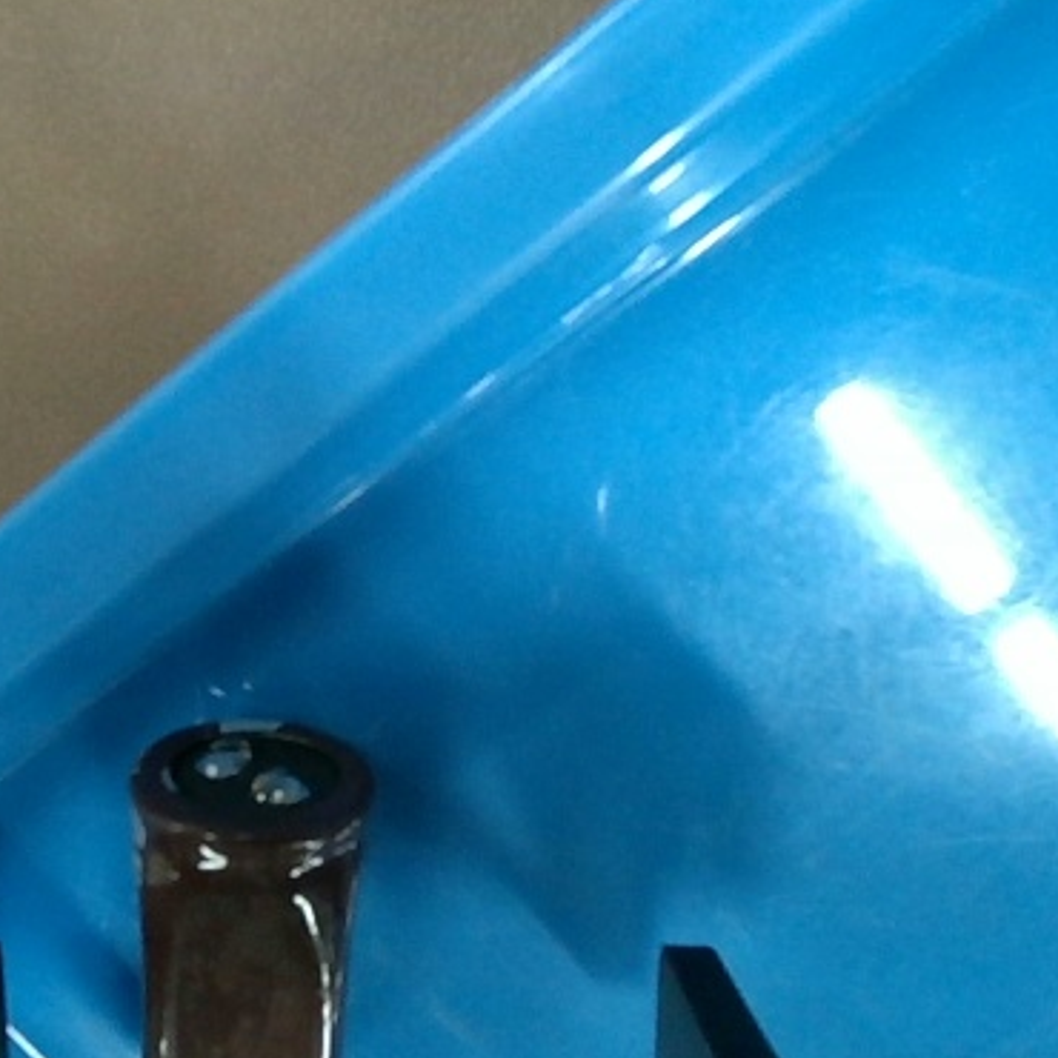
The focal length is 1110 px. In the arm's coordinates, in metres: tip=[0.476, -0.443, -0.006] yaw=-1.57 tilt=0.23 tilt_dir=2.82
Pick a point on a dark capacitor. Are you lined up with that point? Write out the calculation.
Dark capacitor: at (244, 973)
Going straight down, the gripper lands at: (331, 1006)
Offset right in the picture ≈ -0.005 m
Offset up in the picture ≈ 0.027 m
Picture right, in the arm's axes = (cos(yaw), sin(yaw)) = (cos(-1.57), sin(-1.57)) = (0.001, -1.000)
Picture up, in the arm's axes = (-sin(yaw), cos(yaw)) = (1.000, 0.001)
Move = offset right × picture right + offset up × picture up = -0.005 × (0.001, -1.000) + 0.027 × (1.000, 0.001) = (0.027, 0.005) m
New position = tip + move = (0.476, -0.443) + (0.027, 0.005) = (0.503, -0.438) m
Length of the move = √(0.027² + 0.005²) = 0.027 m
Lined up (within 0.02 m)? 0.027 ≥ 0.02, so no
